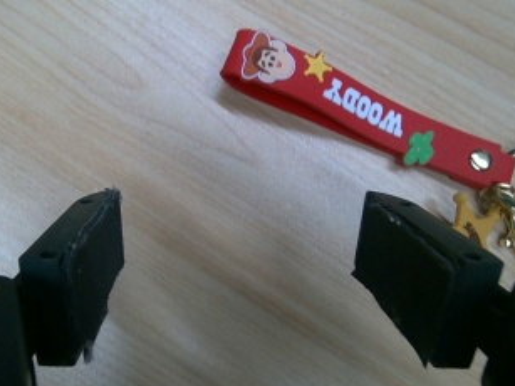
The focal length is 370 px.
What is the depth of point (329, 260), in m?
0.12
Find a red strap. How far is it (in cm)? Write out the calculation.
Position in the image: (286, 78)
Edge pixels: (231, 50), (512, 174)
Apparent span = sqrt((512 - 231)**2 + (174 - 50)**2) = 307 px
Physical span ~ 10.7 cm
Distance = focal length * physical span / apparent span = 370 * 10.7 / 307 = 12.9 cm
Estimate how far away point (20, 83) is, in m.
0.13
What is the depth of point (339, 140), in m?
0.13
